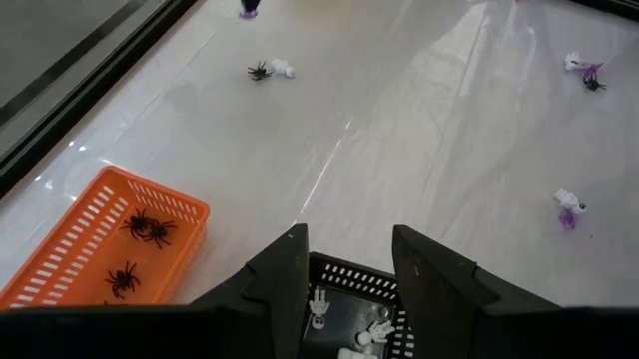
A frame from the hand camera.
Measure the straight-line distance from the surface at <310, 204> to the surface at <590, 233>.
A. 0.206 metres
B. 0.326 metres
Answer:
B
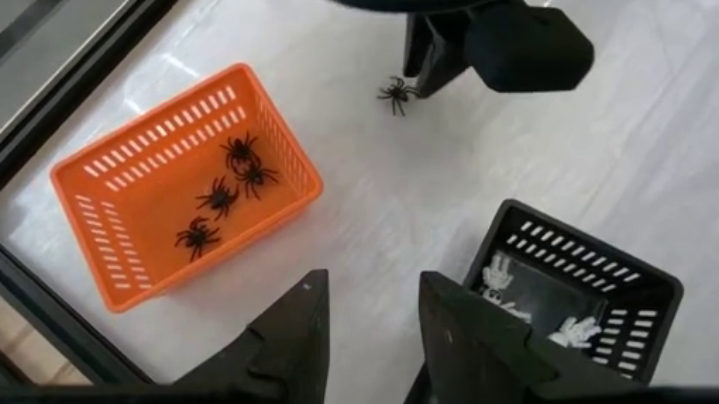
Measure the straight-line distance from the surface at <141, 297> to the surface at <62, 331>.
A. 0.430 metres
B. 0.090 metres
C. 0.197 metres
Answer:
B
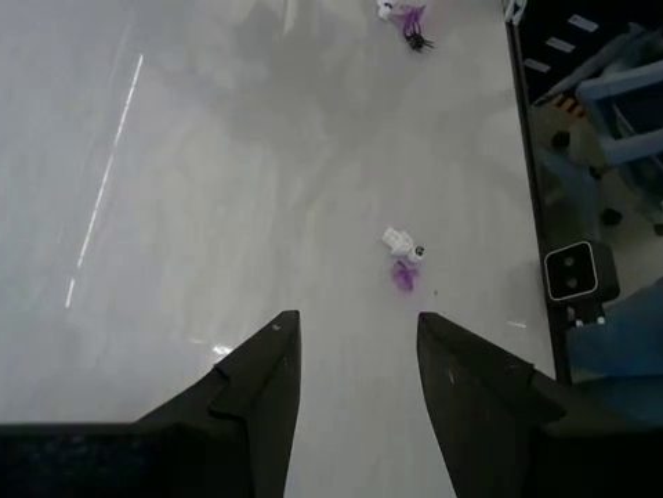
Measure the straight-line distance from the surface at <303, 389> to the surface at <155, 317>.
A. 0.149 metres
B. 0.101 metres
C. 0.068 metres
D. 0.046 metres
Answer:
B
